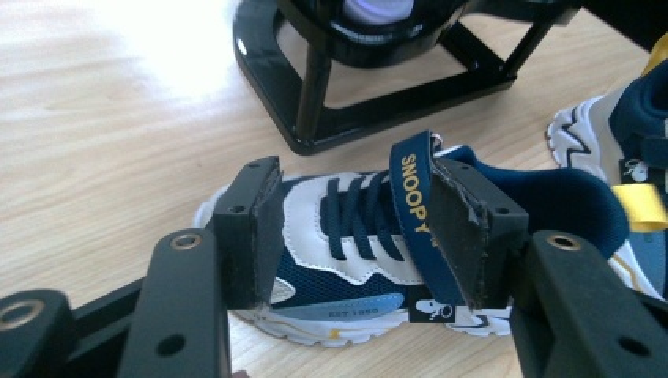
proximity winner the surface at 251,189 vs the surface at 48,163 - The surface at 251,189.
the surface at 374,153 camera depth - 27.8 centimeters.
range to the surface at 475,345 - 21.0 centimeters.
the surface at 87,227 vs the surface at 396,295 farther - The surface at 87,227.
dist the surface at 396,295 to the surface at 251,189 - 10.3 centimeters.
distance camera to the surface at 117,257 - 19.7 centimeters.
